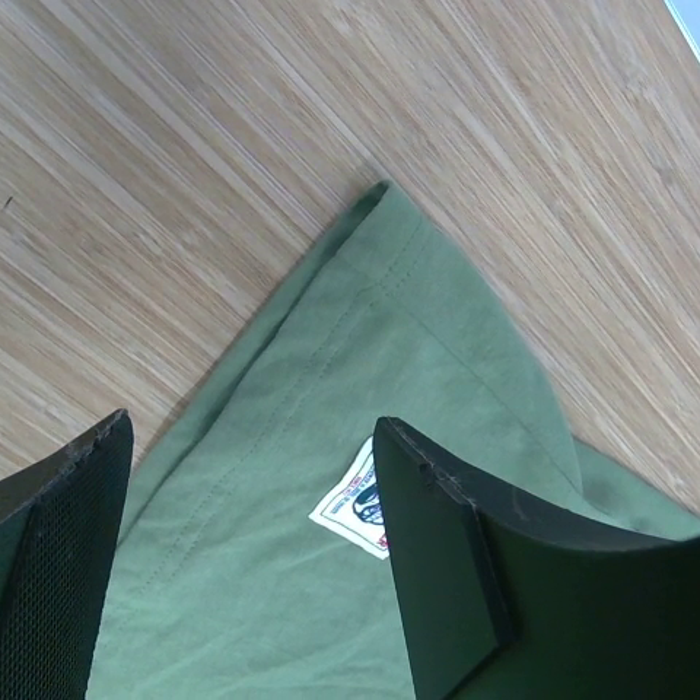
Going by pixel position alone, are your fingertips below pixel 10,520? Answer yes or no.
No
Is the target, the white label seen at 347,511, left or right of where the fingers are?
right
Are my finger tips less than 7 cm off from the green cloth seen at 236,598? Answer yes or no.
No
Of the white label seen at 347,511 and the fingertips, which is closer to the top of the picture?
The fingertips
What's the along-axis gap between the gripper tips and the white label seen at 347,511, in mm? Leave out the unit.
12
